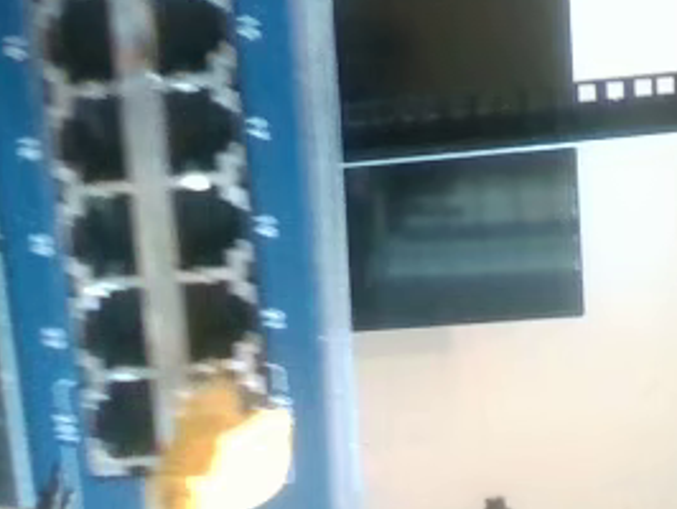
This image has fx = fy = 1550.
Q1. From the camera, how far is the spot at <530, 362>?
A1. About 127.0in.

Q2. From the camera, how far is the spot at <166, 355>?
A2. About 8.5in.

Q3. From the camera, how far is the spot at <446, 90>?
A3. About 39.1in.

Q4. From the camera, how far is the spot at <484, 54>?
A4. About 40.1in.

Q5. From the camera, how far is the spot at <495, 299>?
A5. About 117.9in.

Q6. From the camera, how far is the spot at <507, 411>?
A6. About 129.4in.

